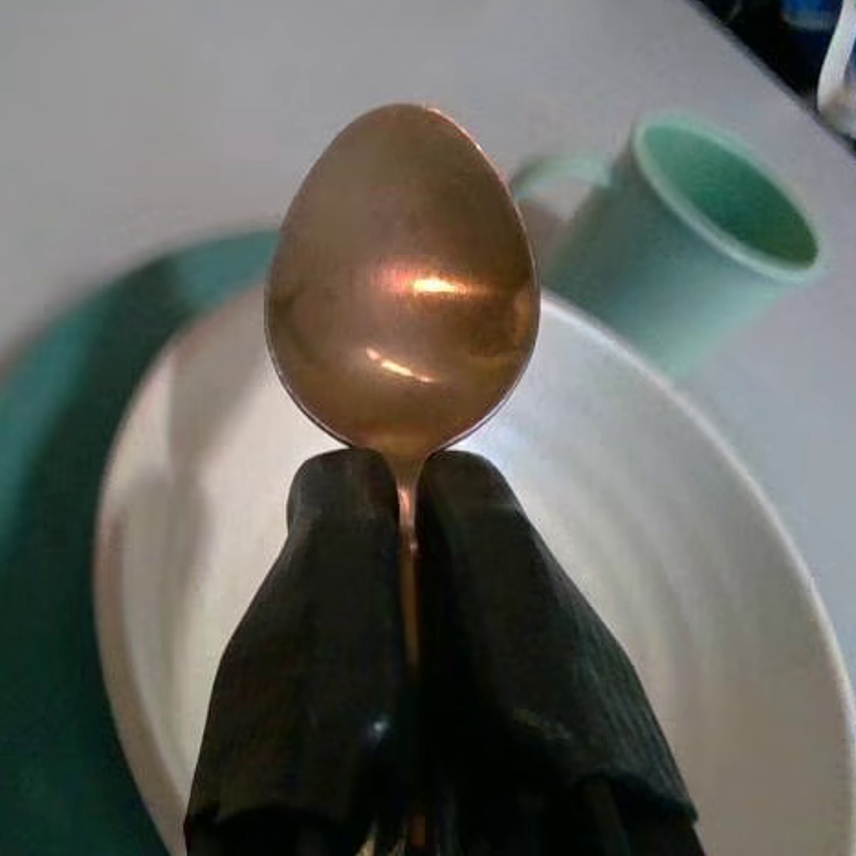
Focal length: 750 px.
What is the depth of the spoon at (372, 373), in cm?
12.4
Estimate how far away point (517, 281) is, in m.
0.12
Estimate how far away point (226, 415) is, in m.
0.18
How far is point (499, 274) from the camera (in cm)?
12.1
